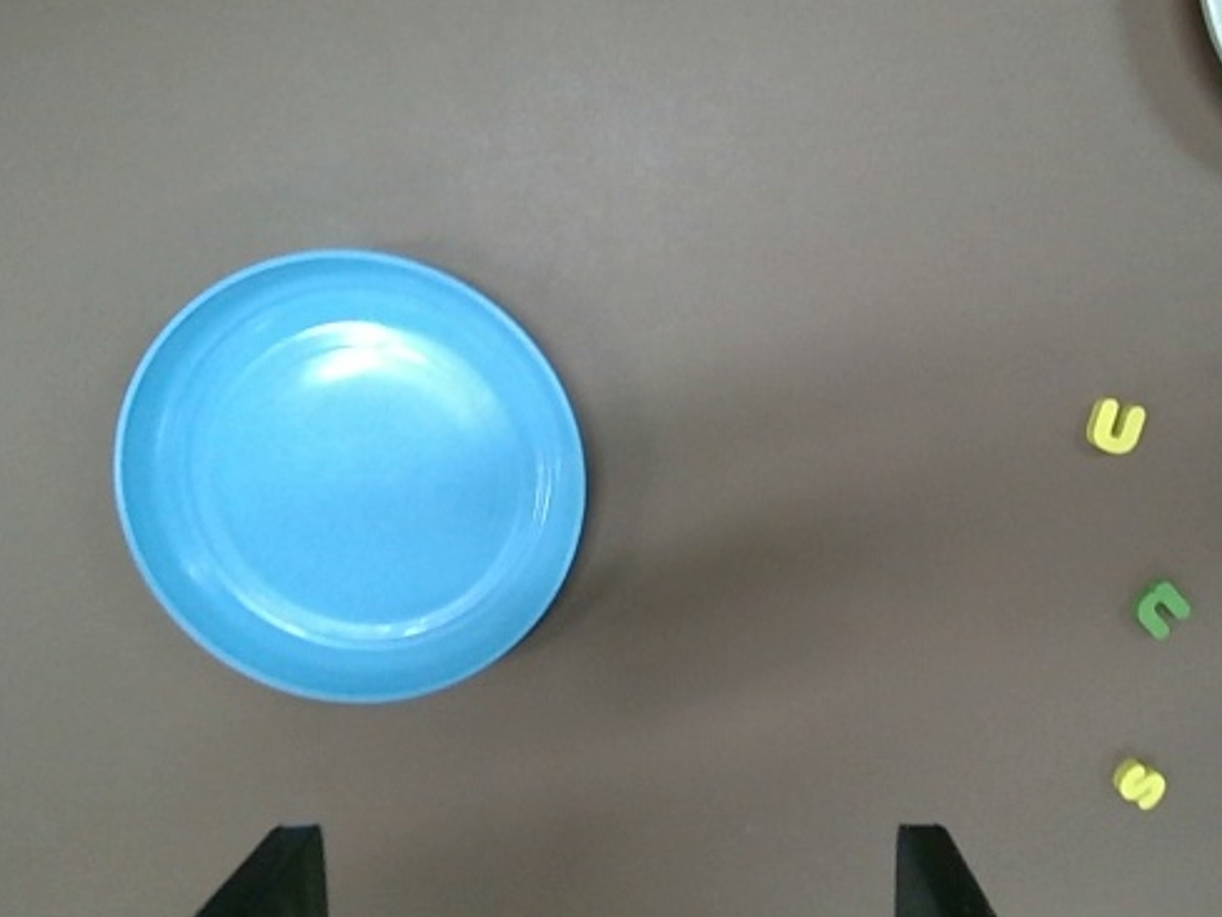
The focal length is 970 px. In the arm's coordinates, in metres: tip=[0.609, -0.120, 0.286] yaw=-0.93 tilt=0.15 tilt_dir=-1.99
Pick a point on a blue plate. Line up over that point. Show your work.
Blue plate: pixel (351, 477)
Where the gripper would land: (603, 479)
Gap right in the image: about -0.112 m
Gap up in the image: about 0.006 m
Image right, in the arm's axes = (cos(yaw), sin(yaw)) = (cos(-0.93), sin(-0.93)) = (0.598, -0.802)
Image up, in the arm's axes = (-sin(yaw), cos(yaw)) = (0.802, 0.598)
Move = gap right * image right + gap up * image up = -0.112 * (0.598, -0.802) + 0.006 * (0.802, 0.598) = (-0.062, 0.093) m
Target = tip + move = (0.609, -0.120) + (-0.062, 0.093) = (0.547, -0.027) m
Distance to move = sqrt((-0.062)^2 + 0.093^2) = 0.112 m
Lined up before moving (within 0.02 m)? 0.112 >= 0.02, so no
